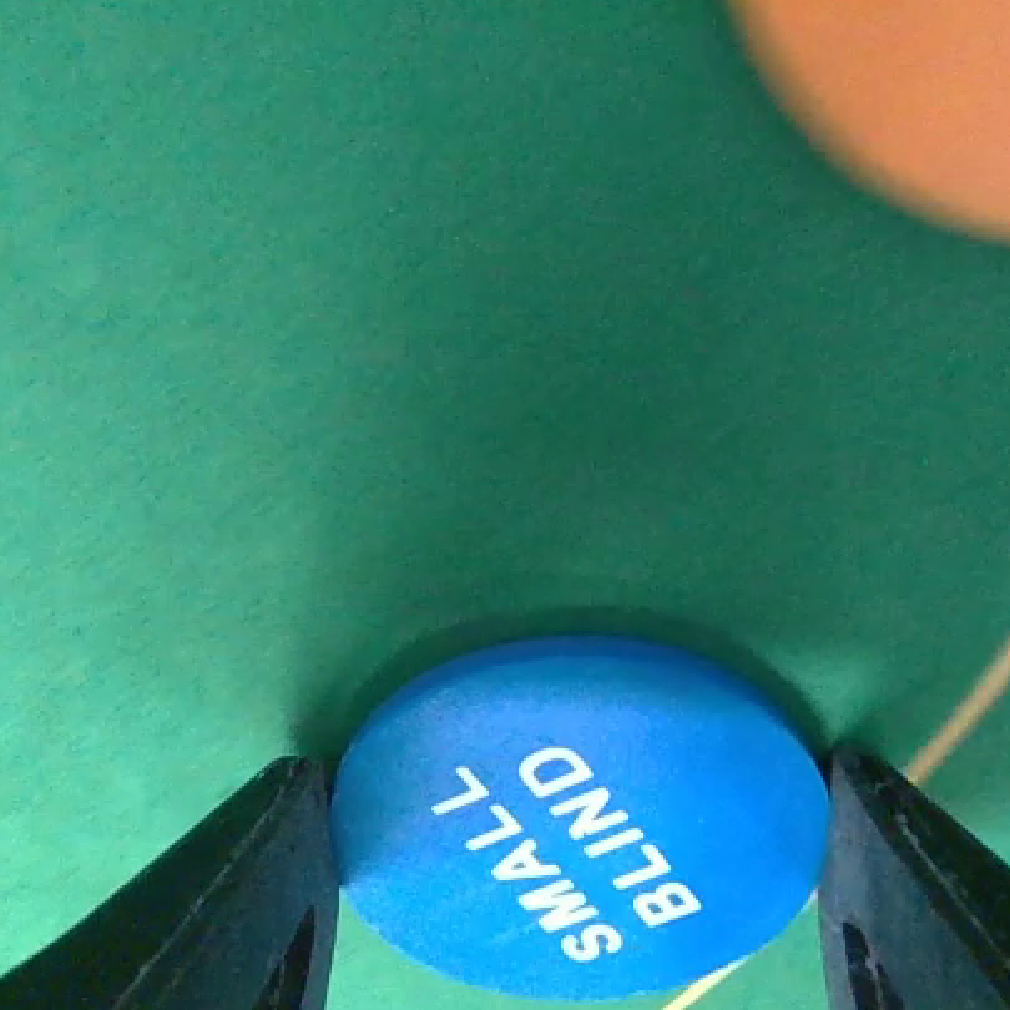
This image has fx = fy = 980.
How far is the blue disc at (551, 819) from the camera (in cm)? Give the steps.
Physical span: about 4.6 cm
Edges: (332, 819), (829, 819)
Span in the image = 829 - 332 = 497 px
Depth = focal length * physical span / span in the image = 980 * 4.6 / 497 = 9.1 cm
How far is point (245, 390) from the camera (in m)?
0.07
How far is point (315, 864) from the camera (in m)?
0.09
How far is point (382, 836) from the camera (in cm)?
9.2
